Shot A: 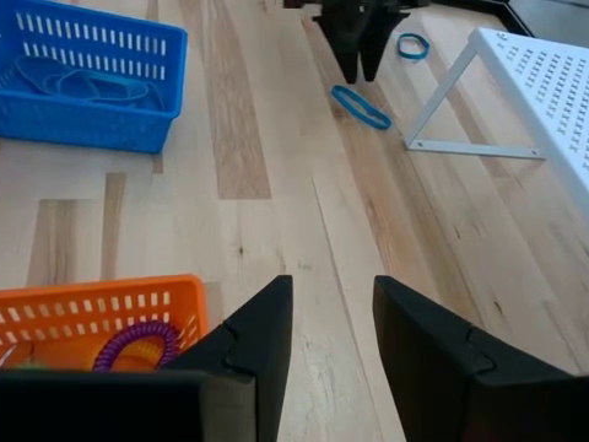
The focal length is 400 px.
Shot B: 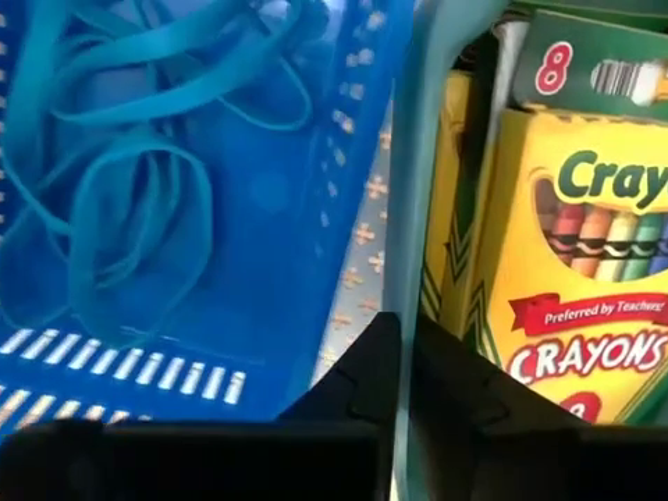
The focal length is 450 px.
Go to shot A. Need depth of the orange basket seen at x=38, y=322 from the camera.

8.7in

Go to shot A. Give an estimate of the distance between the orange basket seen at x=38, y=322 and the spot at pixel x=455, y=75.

15.0in

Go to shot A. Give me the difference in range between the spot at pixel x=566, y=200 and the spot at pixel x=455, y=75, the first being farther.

3.9in

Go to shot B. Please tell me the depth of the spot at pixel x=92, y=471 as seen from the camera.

1.4in

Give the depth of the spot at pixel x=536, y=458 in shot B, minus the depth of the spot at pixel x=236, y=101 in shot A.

-14.4in

